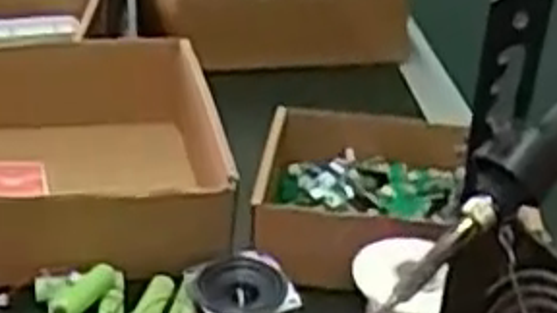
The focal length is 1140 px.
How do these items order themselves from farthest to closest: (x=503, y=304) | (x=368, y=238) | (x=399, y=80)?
(x=399, y=80), (x=368, y=238), (x=503, y=304)

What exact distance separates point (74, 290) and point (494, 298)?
0.774ft

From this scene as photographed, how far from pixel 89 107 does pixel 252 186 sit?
9.27 inches

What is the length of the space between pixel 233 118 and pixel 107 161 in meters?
0.178

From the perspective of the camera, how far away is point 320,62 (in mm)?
944

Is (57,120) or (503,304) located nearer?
(503,304)

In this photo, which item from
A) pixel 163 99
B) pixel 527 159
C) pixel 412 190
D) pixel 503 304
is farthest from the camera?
pixel 163 99

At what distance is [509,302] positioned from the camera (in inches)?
20.02

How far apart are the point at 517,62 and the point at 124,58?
38.1 cm

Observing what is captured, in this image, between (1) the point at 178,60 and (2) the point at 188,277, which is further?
(1) the point at 178,60

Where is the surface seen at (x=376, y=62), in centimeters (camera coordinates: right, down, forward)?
(8.1, -7.8, 94.8)

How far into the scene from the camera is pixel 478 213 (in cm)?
45.3

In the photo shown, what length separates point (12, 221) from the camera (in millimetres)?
619

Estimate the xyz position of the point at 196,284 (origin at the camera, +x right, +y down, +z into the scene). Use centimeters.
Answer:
(-4.5, 7.1, 63.1)

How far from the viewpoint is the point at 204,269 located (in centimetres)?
63.7

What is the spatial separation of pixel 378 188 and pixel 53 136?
0.847ft

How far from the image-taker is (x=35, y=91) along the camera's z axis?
33.02 inches

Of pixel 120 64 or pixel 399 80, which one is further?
pixel 399 80

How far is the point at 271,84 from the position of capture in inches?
37.12

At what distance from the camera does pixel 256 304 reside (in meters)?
0.614

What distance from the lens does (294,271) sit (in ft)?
2.137

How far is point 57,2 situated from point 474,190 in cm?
48.5

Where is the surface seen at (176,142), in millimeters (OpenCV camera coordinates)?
(-75, -11, 844)
